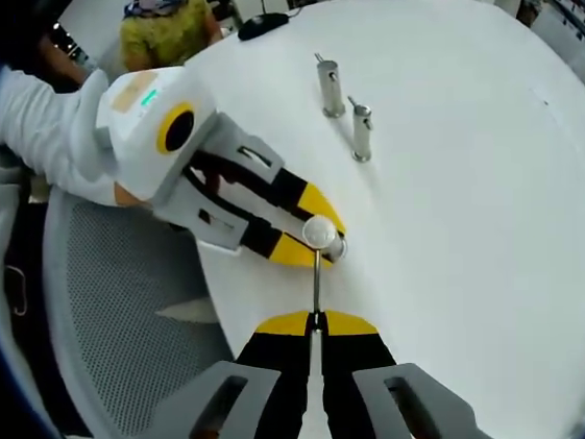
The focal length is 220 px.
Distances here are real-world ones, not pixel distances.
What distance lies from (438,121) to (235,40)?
423 mm

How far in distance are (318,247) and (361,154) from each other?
0.109 meters

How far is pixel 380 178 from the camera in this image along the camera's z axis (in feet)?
0.606

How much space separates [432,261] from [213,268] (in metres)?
0.199

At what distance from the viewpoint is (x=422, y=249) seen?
0.521 ft

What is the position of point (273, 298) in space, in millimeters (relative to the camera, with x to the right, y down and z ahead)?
(-17, 68, 181)

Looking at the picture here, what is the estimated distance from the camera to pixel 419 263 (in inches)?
6.16

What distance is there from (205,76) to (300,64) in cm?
18.2

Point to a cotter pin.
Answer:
(317, 278)

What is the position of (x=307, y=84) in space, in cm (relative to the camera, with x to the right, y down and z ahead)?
(1.6, -16.9, 24.1)

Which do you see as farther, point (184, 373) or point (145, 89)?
point (184, 373)

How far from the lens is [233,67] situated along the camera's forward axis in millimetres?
300

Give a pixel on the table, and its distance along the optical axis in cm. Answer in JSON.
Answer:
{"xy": [247, 80], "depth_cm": 27.5}

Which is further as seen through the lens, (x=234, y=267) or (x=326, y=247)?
(x=234, y=267)

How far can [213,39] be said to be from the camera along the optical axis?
668 mm

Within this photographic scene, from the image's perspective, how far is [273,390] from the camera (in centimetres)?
4.8

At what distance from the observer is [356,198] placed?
0.186m

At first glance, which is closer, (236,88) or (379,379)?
(379,379)

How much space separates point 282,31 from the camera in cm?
30.7
